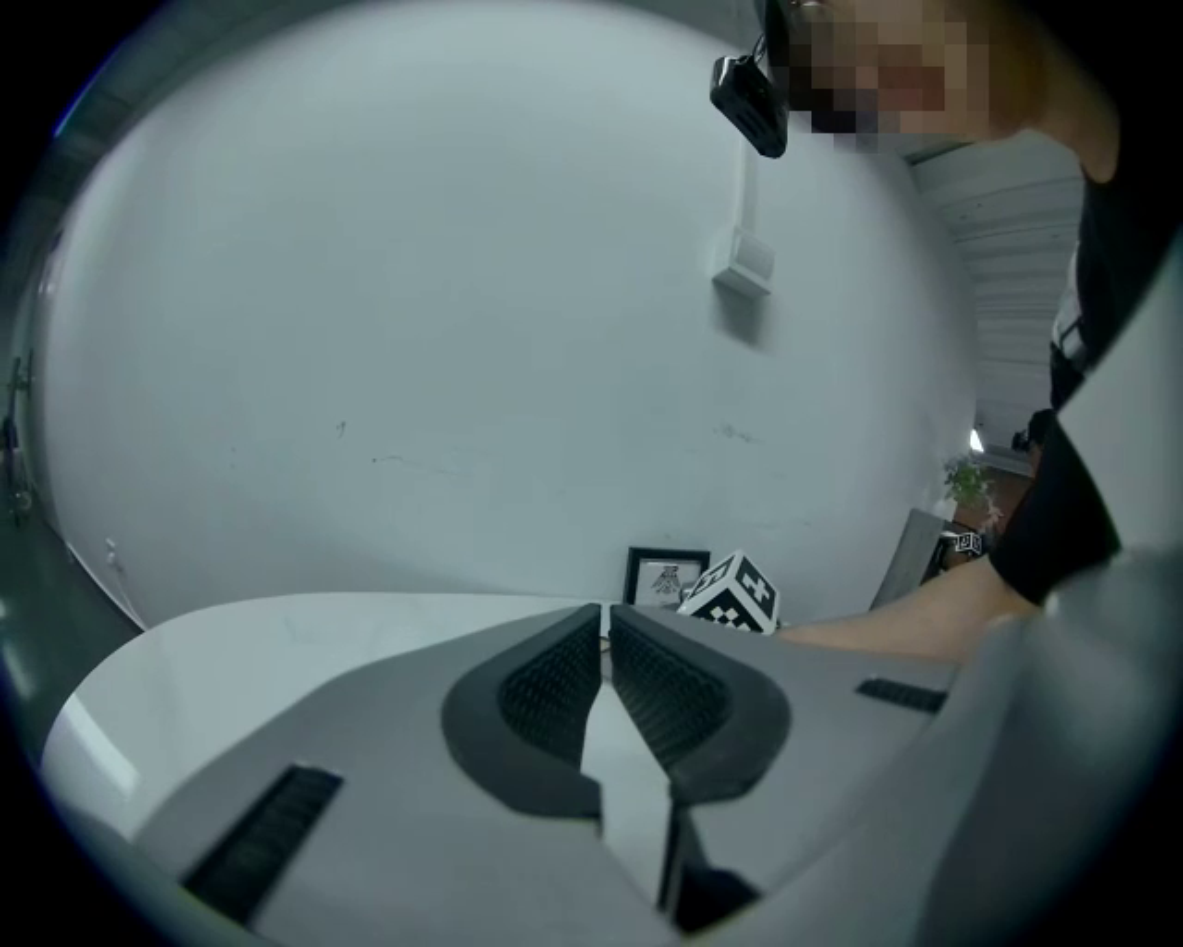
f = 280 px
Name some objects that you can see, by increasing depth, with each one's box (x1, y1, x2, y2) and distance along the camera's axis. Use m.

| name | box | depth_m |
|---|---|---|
| black and white marker cube | [678, 551, 780, 634] | 0.215 |
| black picture frame | [623, 547, 710, 605] | 0.421 |

